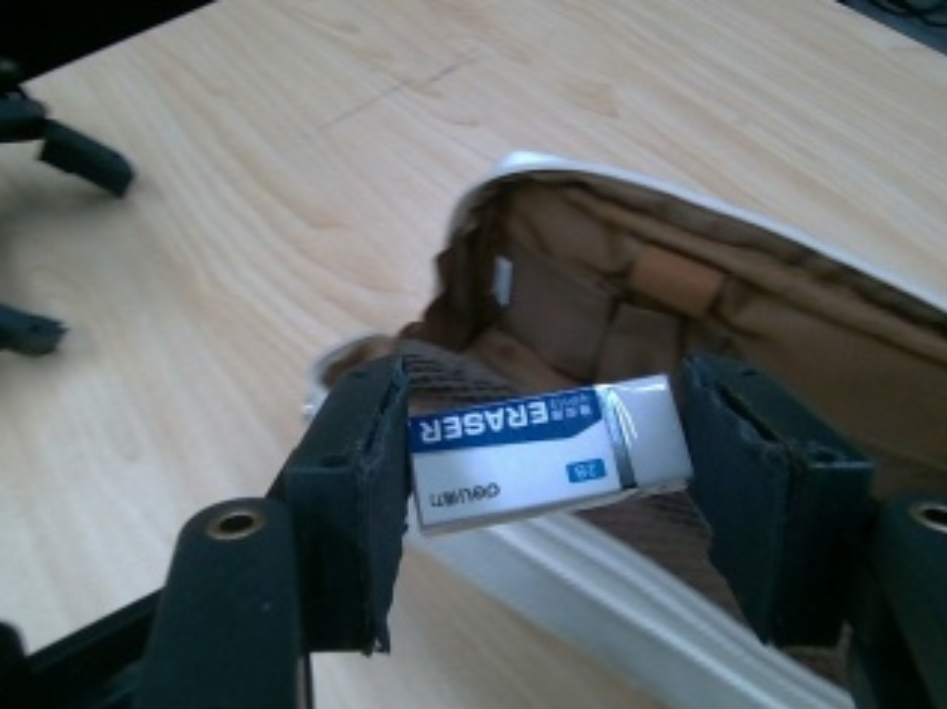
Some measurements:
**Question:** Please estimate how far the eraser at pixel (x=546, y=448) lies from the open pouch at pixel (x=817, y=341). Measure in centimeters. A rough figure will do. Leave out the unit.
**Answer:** 13

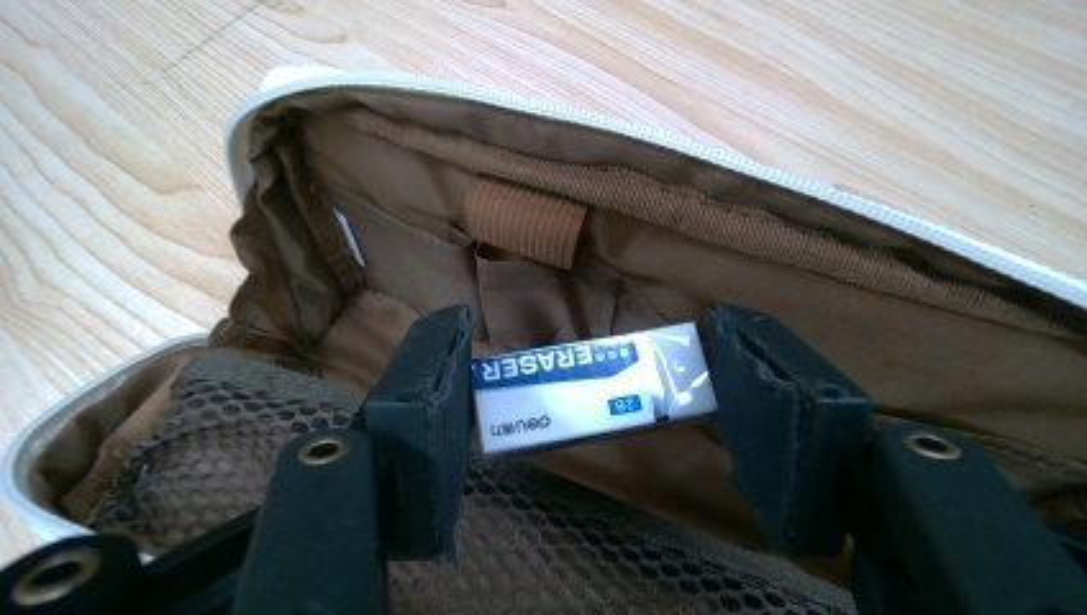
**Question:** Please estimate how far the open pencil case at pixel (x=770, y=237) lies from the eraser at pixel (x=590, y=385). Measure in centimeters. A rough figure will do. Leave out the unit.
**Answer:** 4

